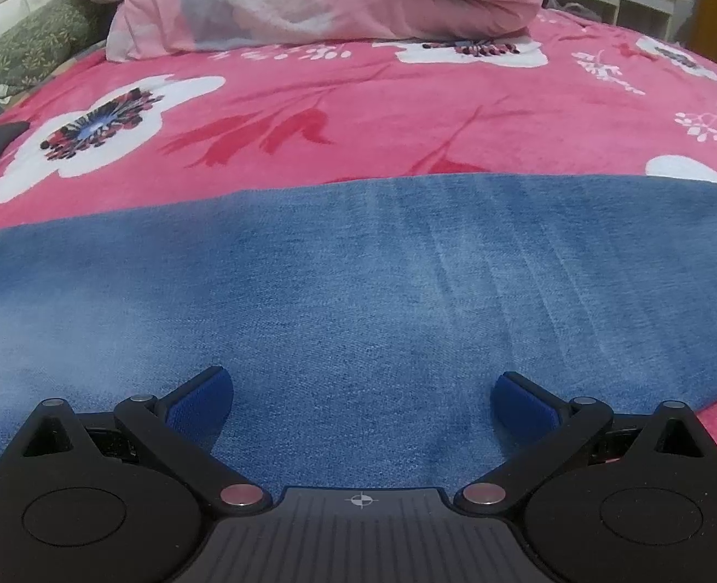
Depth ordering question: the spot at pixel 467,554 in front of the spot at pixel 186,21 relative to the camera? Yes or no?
yes
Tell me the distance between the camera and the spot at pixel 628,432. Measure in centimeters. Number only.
7.6
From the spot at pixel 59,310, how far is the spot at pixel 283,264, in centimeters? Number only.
11.8
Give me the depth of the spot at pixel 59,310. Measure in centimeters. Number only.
16.4
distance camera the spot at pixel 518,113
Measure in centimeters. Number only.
30.2
